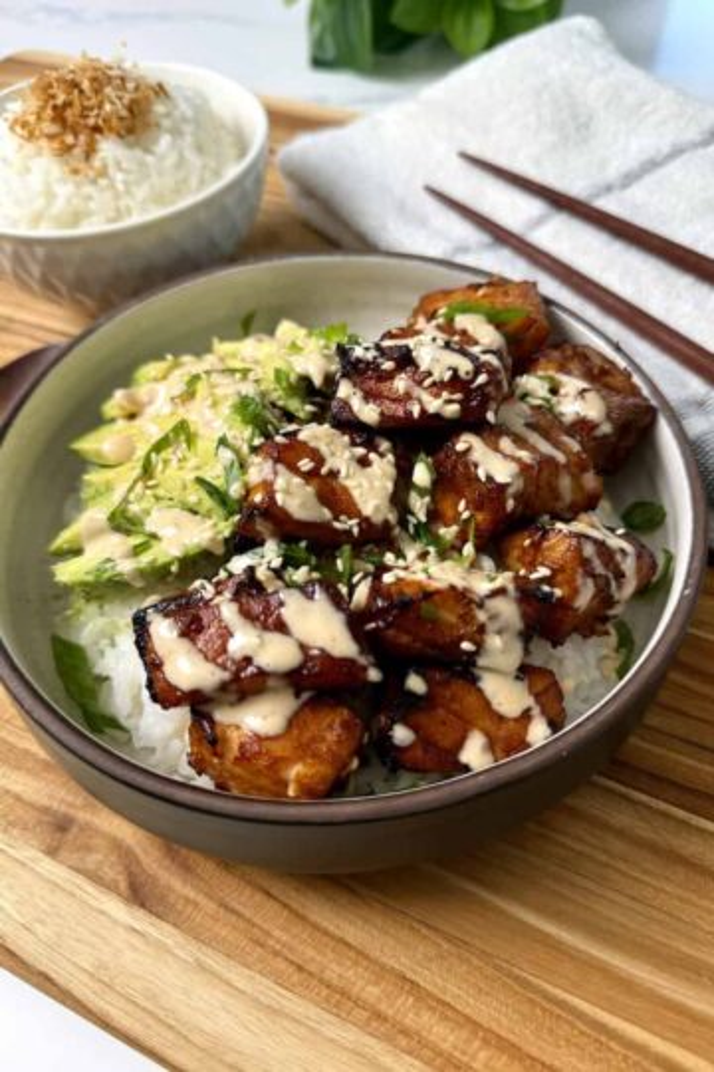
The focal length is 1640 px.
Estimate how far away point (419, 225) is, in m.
0.550
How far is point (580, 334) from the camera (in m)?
0.461
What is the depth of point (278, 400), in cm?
43.5
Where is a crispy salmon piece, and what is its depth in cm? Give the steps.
Location: (235, 642)
Edges: (137, 644), (359, 642)
Size in the image = sqrt((359 - 137)^2 + (644 - 642)^2) = 222 px
Physical size ≈ 5.0 cm
Distance = focal length * physical size / size in the image = 1640 * 5.0 / 222 = 36.9 cm
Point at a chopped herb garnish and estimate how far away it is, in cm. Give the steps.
Location: (82, 683)
Edges: (56, 636), (106, 731)
Size in the image = sqrt((106 - 56)^2 + (731 - 636)^2) = 107 px
Physical size ≈ 2.7 cm
Distance = focal length * physical size / size in the image = 1640 * 2.7 / 107 = 41.4 cm
